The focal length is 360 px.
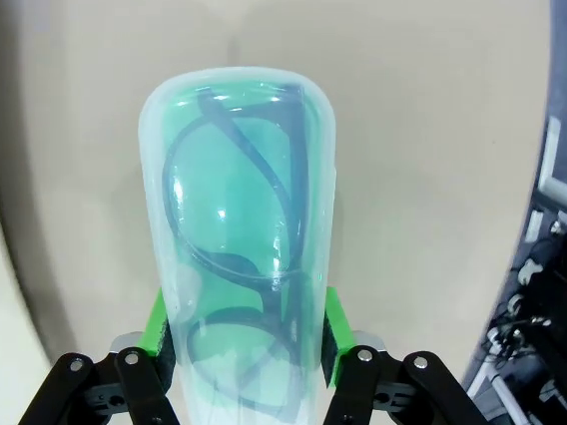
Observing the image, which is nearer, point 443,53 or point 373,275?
point 443,53

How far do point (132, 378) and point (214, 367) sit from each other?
1.60 inches

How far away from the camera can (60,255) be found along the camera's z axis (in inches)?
7.77

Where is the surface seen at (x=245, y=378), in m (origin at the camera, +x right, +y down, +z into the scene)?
(-0.014, 0.061, 0.123)

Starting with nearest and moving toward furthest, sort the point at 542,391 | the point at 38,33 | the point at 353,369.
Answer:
the point at 353,369
the point at 38,33
the point at 542,391

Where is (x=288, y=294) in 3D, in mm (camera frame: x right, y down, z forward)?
(2, 26, 114)

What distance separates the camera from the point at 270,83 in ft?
0.32

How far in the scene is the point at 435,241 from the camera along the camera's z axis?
0.21 meters

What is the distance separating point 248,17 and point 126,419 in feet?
1.05

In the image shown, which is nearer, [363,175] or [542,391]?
[363,175]

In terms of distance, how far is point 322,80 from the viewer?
0.563ft

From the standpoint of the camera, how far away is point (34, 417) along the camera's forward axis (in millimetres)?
68

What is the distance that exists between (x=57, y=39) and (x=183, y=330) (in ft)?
0.54

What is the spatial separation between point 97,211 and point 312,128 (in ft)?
0.48

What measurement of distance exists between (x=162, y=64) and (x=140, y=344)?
0.13 metres

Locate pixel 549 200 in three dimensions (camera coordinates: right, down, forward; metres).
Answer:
(0.961, -0.047, 1.053)

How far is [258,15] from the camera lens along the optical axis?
157 mm

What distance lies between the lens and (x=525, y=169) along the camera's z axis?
19.7 centimetres

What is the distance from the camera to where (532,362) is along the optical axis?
4.747 ft

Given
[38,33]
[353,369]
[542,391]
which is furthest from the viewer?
[542,391]

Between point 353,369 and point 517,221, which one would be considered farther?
point 517,221

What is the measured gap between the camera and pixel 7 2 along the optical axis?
0.14 m

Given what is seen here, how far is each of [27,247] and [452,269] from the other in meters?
0.28
